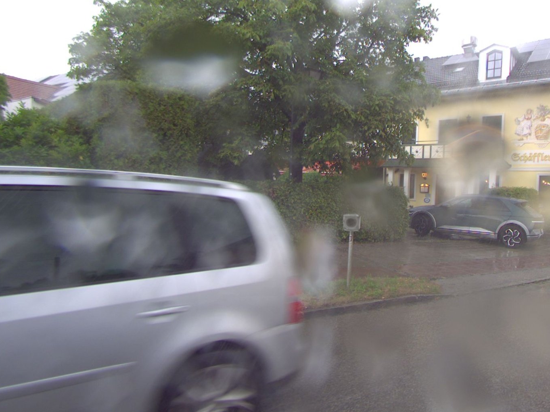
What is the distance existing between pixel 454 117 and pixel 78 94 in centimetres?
1850

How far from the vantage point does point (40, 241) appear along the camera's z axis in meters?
2.16

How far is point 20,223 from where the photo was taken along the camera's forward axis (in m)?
2.09

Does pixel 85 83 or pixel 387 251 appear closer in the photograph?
pixel 85 83

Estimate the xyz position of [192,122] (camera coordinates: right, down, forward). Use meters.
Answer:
(-2.05, -2.02, 10.28)

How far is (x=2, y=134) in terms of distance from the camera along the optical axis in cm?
750

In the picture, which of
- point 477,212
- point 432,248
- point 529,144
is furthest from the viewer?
point 529,144

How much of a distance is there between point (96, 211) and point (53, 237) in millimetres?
237

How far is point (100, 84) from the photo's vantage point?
25.4 feet

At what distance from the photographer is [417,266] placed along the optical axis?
814cm

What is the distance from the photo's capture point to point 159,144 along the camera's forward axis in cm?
848

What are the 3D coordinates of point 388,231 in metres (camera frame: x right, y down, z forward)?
(3.47, 0.76, 11.79)

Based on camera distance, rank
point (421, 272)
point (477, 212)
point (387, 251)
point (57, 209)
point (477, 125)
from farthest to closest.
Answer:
point (477, 125)
point (477, 212)
point (387, 251)
point (421, 272)
point (57, 209)

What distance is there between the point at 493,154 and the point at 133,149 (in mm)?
16627

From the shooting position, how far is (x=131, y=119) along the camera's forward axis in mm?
7999

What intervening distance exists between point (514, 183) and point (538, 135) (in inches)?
180

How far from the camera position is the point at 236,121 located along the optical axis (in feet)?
30.5

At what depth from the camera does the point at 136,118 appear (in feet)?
26.4

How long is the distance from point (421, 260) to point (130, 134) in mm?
6677

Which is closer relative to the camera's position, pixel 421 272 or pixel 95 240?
pixel 95 240

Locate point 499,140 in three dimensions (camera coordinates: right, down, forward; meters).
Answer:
(11.32, -3.17, 18.83)

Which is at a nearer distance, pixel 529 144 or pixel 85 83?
pixel 85 83

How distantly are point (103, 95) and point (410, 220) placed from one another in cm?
1072
